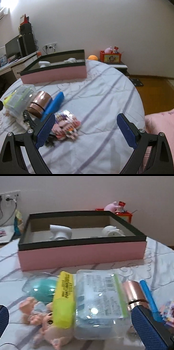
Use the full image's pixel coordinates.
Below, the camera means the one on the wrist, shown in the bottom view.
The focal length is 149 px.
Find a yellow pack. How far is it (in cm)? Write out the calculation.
Location: (64, 300)
Endpoints: (53, 299), (75, 300)
Apparent span = √((75 - 53)² + (300 - 299)²) = 22 px
True span ≈ 2.5 cm
Depth = focal length × true span / apparent span = 149 × 2.5 / 22 = 16.9 cm
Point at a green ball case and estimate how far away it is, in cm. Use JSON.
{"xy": [41, 290], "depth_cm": 20.4}
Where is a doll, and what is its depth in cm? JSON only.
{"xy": [48, 321], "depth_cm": 16.1}
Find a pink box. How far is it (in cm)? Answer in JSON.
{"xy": [82, 255], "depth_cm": 29.6}
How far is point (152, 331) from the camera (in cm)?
7.3
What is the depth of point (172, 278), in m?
0.26
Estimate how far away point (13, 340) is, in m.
0.16
